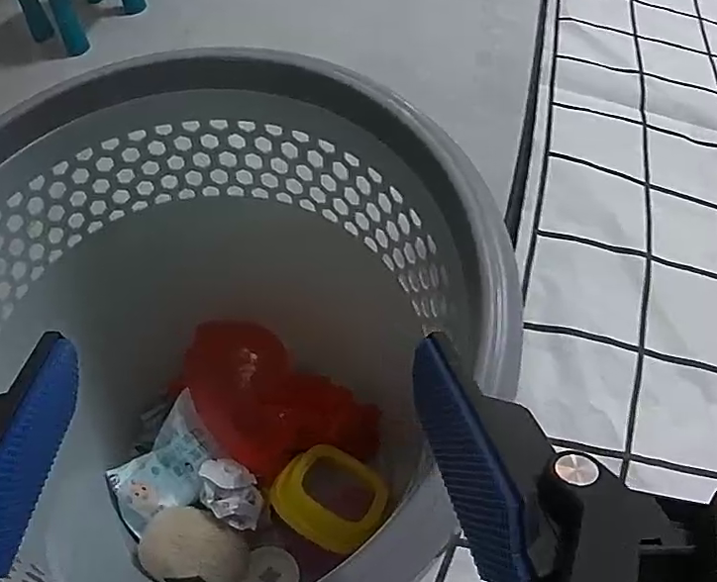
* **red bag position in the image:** (252, 381)
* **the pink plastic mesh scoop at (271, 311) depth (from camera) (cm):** not found
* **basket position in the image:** (201, 69)
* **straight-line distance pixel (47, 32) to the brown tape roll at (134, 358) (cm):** brown tape roll not found
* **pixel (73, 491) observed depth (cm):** 34.5
